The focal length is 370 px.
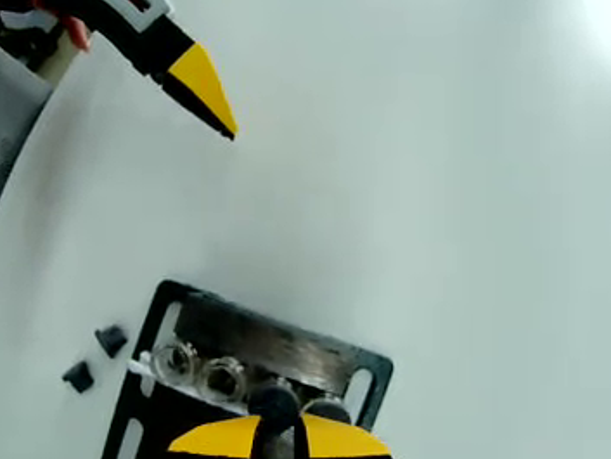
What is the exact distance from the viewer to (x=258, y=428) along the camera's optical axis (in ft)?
0.303

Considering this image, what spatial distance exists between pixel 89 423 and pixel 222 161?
18.7cm

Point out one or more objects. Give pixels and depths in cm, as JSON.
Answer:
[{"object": "dark rubber stopper", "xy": [276, 406], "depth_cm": 12.0}]

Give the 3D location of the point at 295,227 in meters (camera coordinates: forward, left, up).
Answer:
(0.212, 0.006, 0.001)

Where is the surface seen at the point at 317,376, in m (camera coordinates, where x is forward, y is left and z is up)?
(0.149, -0.006, -0.063)

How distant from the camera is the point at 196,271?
203mm

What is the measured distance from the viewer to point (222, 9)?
0.855ft

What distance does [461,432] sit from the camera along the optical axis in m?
0.183

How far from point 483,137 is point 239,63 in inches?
7.16

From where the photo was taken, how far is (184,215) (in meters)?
0.212

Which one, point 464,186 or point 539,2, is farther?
point 539,2

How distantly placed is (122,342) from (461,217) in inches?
8.56

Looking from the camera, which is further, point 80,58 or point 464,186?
point 80,58

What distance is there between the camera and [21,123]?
228 millimetres

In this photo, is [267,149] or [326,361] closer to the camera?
[326,361]

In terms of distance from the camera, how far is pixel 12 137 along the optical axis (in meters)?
0.224

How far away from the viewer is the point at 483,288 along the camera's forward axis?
206 mm

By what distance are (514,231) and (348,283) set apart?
0.393 feet
